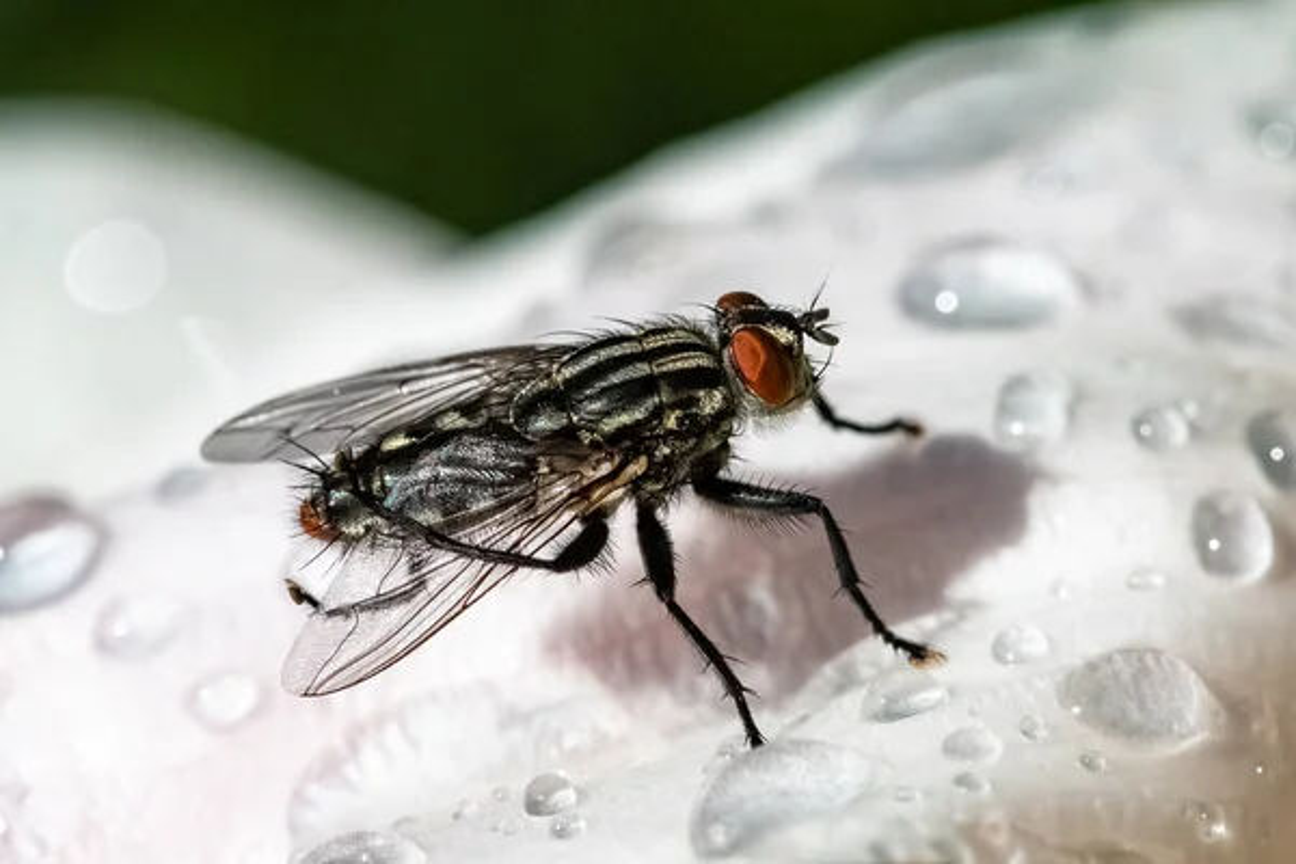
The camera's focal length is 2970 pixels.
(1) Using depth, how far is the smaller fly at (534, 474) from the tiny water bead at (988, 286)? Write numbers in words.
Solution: Twelve millimetres.
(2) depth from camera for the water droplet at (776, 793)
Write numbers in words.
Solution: Fifty-six millimetres.
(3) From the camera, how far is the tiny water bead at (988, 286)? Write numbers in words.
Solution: Seventy millimetres.
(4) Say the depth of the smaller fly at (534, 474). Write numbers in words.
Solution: Sixty-eight millimetres.
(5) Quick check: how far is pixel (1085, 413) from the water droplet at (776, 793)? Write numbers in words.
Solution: Thirteen millimetres.
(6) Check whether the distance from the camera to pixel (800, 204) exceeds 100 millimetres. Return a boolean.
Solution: False
